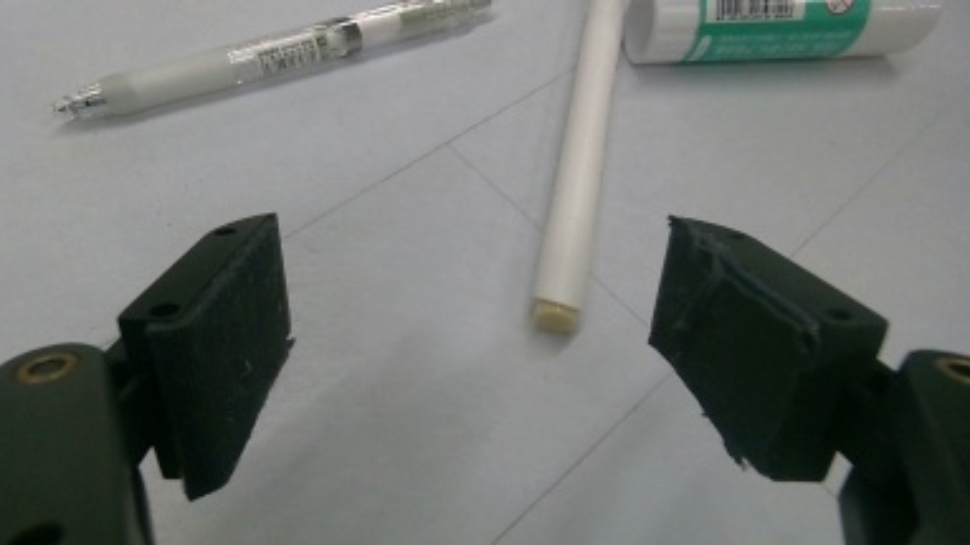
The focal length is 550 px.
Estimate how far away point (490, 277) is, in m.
0.147
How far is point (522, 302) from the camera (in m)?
0.144
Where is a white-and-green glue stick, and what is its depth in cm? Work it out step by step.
Position in the image: (778, 29)
Opposite edges: (624, 32), (930, 32)
Apparent span = 930 − 624 = 306 px
True span ≈ 9.9 cm
Distance from the camera = focal length × true span ÷ apparent span = 550 × 9.9 ÷ 306 = 17.8 cm
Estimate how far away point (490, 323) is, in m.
0.140
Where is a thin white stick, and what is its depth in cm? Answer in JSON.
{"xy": [578, 163], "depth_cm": 16.2}
